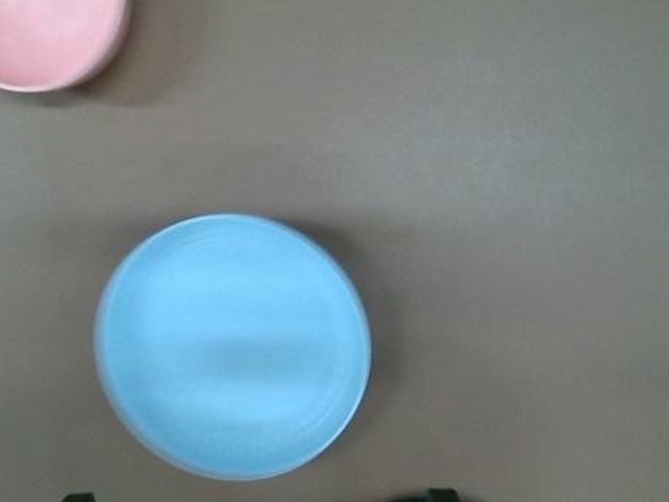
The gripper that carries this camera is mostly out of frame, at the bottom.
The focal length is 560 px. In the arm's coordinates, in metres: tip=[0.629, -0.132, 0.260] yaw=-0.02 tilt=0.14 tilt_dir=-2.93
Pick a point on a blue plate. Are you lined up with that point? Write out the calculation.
Blue plate: pixel (233, 334)
Spot straight below the gripper: (330, 326)
Error right in the image: about -0.075 m
Error up in the image: about -0.007 m
Image right, in the arm's axes = (cos(yaw), sin(yaw)) = (cos(-0.02), sin(-0.02)) = (1.000, -0.020)
Image up, in the arm's axes = (-sin(yaw), cos(yaw)) = (0.020, 1.000)
Move = error right * image right + error up * image up = -0.075 * (1.000, -0.020) + (-0.007) * (0.020, 1.000) = (-0.075, -0.005) m
New position = tip + move = (0.629, -0.132) + (-0.075, -0.005) = (0.554, -0.137) m
Distance to move = sqrt((-0.075)^2 + (-0.005)^2) = 0.075 m
Lined up (within 0.02 m)? 0.075 >= 0.02, so no
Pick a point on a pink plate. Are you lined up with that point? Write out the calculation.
Pink plate: pixel (28, 19)
Spot straight below the gripper: (330, 326)
Error right in the image: about -0.216 m
Error up in the image: about 0.225 m
Image right, in the arm's axes = (cos(yaw), sin(yaw)) = (cos(-0.02), sin(-0.02)) = (1.000, -0.020)
Image up, in the arm's axes = (-sin(yaw), cos(yaw)) = (0.020, 1.000)
Move = error right * image right + error up * image up = -0.216 * (1.000, -0.020) + 0.225 * (0.020, 1.000) = (-0.211, 0.229) m
New position = tip + move = (0.629, -0.132) + (-0.211, 0.229) = (0.418, 0.097) m
Distance to move = sqrt((-0.211)^2 + 0.229^2) = 0.311 m
Lined up (within 0.02 m)? 0.311 >= 0.02, so no
